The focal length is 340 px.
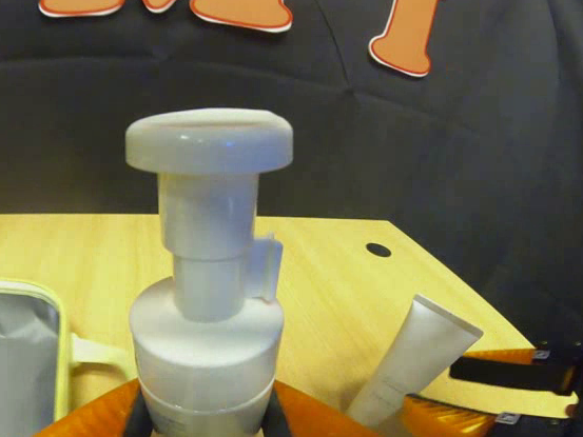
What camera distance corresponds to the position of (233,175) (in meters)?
0.08

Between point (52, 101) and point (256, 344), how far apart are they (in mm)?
507

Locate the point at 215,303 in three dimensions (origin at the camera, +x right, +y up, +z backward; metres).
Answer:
(-0.021, -0.027, -0.089)

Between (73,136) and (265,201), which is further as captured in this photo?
(265,201)

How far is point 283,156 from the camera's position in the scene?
0.08 meters

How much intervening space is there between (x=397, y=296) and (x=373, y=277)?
0.184 feet

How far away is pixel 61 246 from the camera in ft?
1.43

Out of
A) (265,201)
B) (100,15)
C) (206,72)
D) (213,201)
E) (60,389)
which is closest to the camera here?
(213,201)

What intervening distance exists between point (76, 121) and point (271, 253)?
0.48m

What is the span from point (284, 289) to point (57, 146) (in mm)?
431

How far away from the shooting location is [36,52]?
1.059 feet

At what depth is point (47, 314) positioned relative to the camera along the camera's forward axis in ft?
0.86

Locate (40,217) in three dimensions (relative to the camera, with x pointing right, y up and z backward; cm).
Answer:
(-44.6, 1.1, -48.5)

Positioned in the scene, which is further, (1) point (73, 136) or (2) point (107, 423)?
(1) point (73, 136)

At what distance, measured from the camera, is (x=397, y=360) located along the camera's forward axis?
0.756 ft

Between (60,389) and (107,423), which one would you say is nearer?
(107,423)

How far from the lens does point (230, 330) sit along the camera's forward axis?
91 mm

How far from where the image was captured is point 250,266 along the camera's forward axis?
10.0 centimetres

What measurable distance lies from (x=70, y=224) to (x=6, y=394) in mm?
382

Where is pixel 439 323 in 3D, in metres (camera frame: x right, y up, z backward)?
(0.108, -0.079, -0.212)

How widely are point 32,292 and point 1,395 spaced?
0.427ft

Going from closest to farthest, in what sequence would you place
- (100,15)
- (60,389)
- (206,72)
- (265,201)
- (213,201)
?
1. (213,201)
2. (60,389)
3. (100,15)
4. (206,72)
5. (265,201)

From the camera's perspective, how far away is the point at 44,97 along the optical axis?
0.37 m
